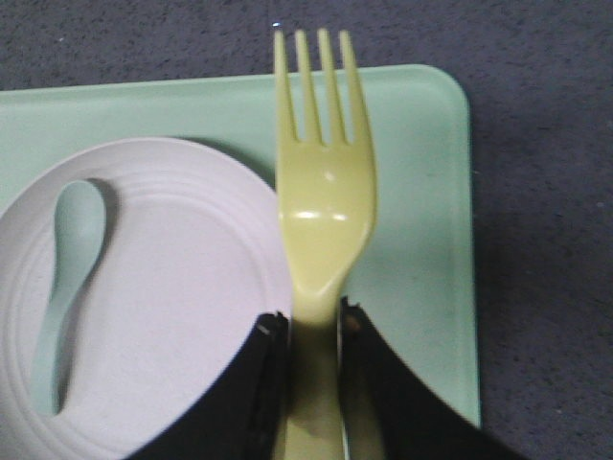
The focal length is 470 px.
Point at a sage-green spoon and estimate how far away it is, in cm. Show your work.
Pixel: (79, 229)
Opposite edges: (52, 414), (85, 180)
Span in the image = √((85 − 52)² + (414 − 180)²) = 236 px
Real span ≈ 15.0 cm
Distance from the camera = focal length × real span / span in the image = 470 × 15.0 / 236 = 29.9 cm
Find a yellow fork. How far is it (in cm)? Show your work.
Pixel: (327, 181)
Opposite edges: (284, 245), (366, 244)
Span in the image = √((366 − 284)² + (245 − 244)²) = 82 px
Real span ≈ 2.0 cm
Distance from the camera = focal length × real span / span in the image = 470 × 2.0 / 82 = 11.5 cm
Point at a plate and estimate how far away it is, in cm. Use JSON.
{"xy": [192, 265], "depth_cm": 31.0}
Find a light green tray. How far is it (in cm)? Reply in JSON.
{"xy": [412, 280], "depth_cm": 29.2}
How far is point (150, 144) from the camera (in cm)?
31.3
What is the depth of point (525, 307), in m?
0.283
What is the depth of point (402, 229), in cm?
29.7
